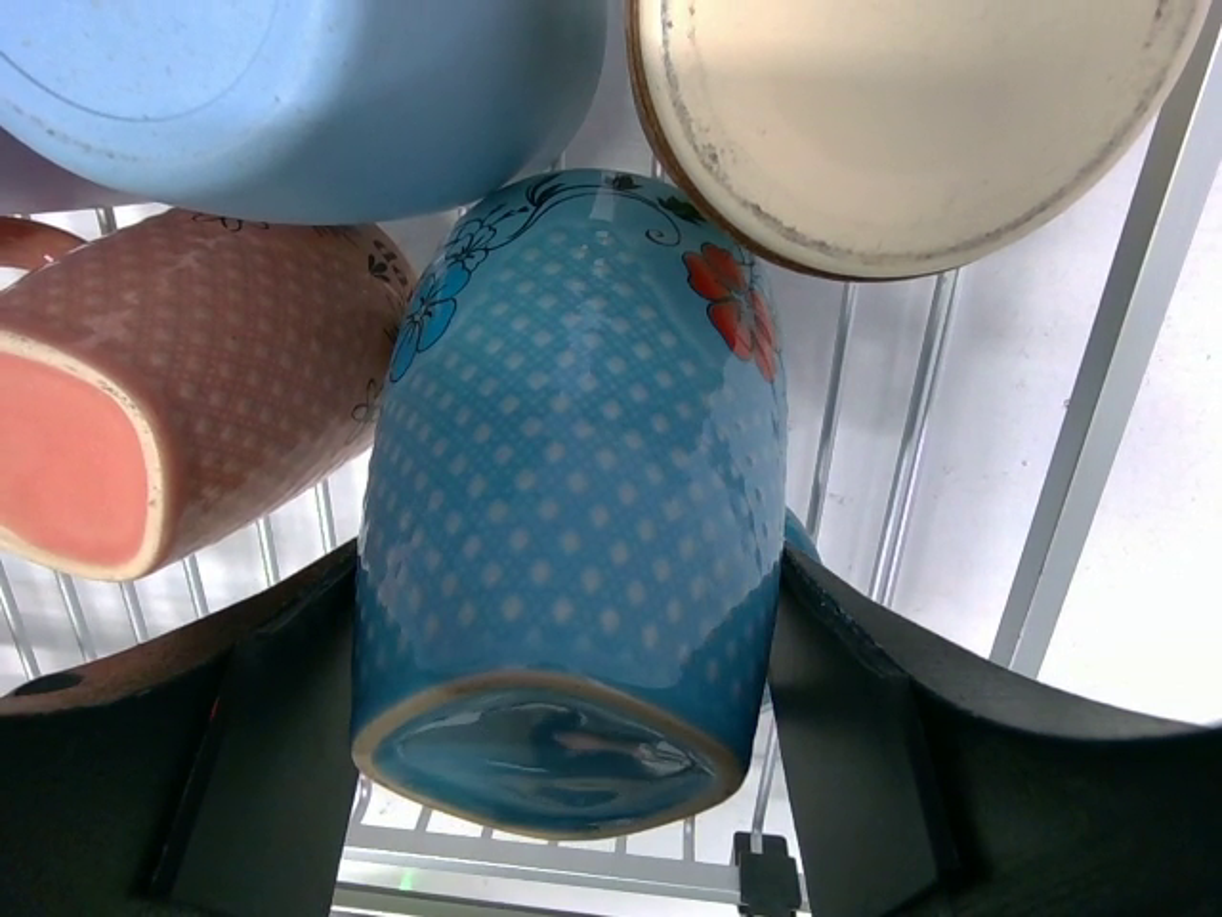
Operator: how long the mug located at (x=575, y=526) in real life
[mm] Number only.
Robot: 107
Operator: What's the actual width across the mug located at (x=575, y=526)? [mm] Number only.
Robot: 63
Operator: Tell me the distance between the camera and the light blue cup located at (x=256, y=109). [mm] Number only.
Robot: 78
